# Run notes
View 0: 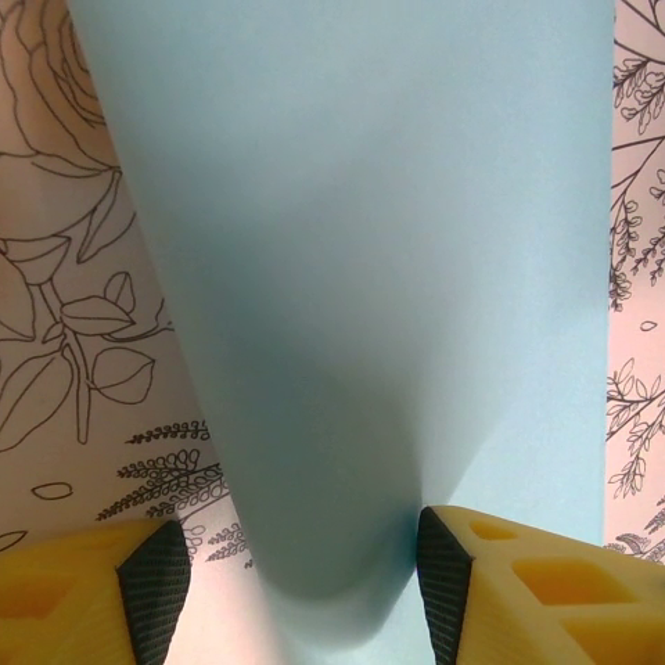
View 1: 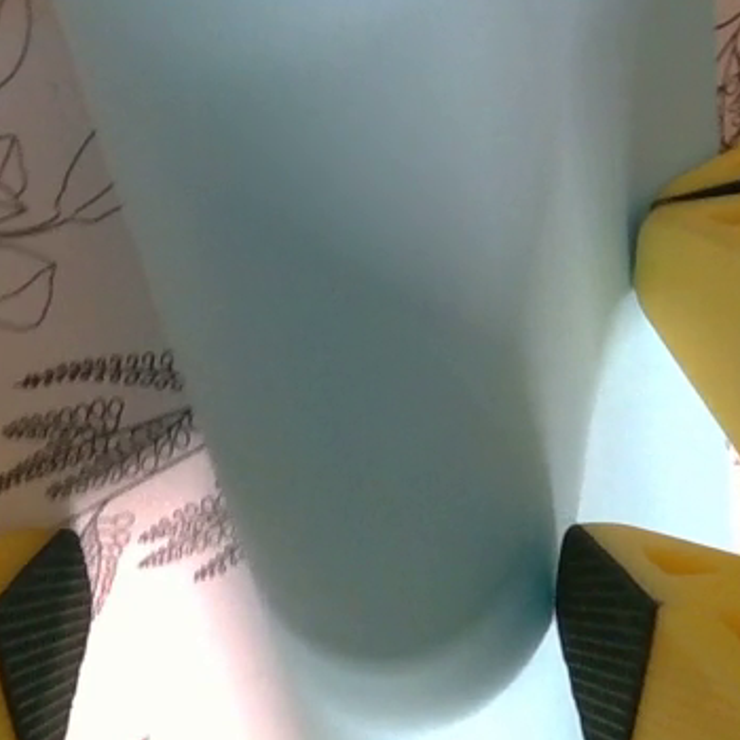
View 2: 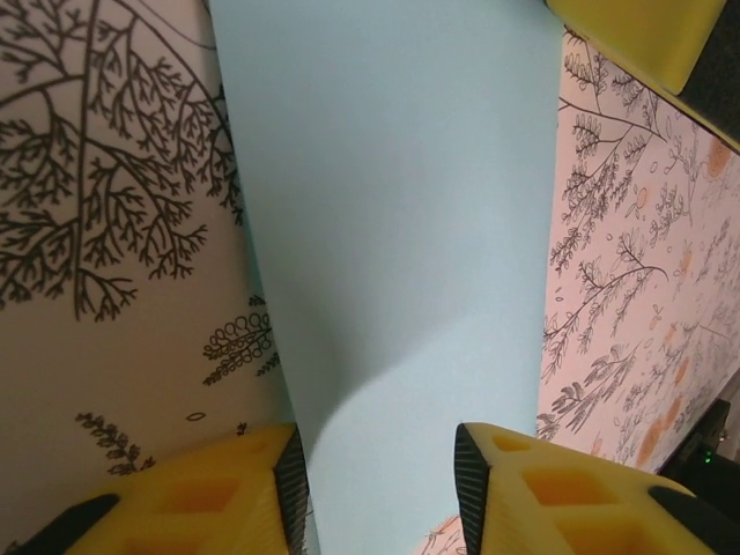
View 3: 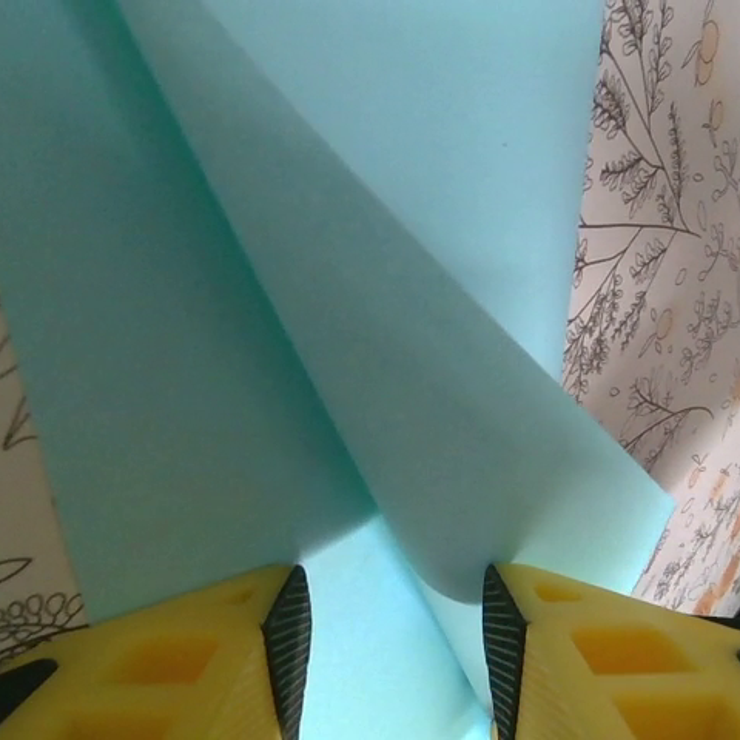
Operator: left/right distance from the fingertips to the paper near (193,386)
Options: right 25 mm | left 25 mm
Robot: left 25 mm
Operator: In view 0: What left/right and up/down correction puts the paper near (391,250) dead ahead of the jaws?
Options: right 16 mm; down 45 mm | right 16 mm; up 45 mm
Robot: right 16 mm; up 45 mm
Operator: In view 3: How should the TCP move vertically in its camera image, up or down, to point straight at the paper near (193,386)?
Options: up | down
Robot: up
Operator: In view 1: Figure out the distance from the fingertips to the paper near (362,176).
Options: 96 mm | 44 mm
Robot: 44 mm
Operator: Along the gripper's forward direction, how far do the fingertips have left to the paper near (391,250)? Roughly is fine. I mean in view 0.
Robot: 17 mm
